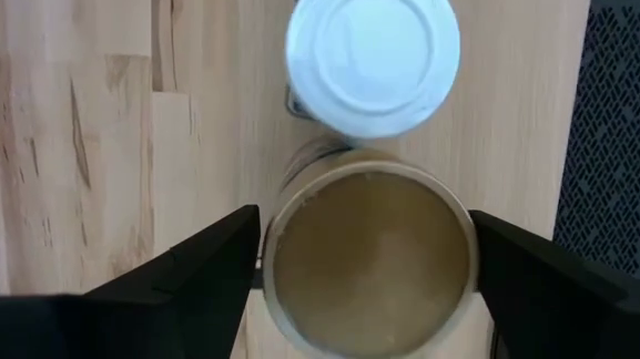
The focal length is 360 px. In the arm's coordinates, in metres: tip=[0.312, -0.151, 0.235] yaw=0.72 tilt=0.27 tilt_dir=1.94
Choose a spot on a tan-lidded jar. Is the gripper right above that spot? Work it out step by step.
Tan-lidded jar: pixel (369, 250)
Where the gripper would land: (365, 223)
Gap right in the image ≈ -0.002 m
Gap up in the image ≈ -0.004 m
Image right, in the arm's axes = (cos(yaw), sin(yaw)) = (cos(0.72), sin(0.72)) = (0.752, 0.659)
Image up, in the arm's axes = (-sin(yaw), cos(yaw)) = (-0.659, 0.752)
Move = gap right × image right + gap up × image up = -0.002 × (0.752, 0.659) + (-0.004) × (-0.659, 0.752) = (0.001, -0.004) m
Goal = tip + move = (0.312, -0.151) + (0.001, -0.004) = (0.313, -0.155) m
Length of the move = √(0.001² + (-0.004)²) = 0.004 m
Lined up (within 0.02 m)? 0.004 < 0.02, so yes
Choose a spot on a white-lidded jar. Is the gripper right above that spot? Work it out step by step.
White-lidded jar: pixel (374, 45)
Where the gripper would land: (365, 223)
Gap right in the image ≈ -0.001 m
Gap up in the image ≈ 0.049 m
Image right, in the arm's axes = (cos(yaw), sin(yaw)) = (cos(0.72), sin(0.72)) = (0.752, 0.659)
Image up, in the arm's axes = (-sin(yaw), cos(yaw)) = (-0.659, 0.752)
Move = gap right × image right + gap up × image up = -0.001 × (0.752, 0.659) + 0.049 × (-0.659, 0.752) = (-0.033, 0.036) m
Goal = tip + move = (0.312, -0.151) + (-0.033, 0.036) = (0.279, -0.115) m
Length of the move = √((-0.033)² + 0.036²) = 0.049 m
Lined up (within 0.02 m)? 0.049 ≥ 0.02, so no
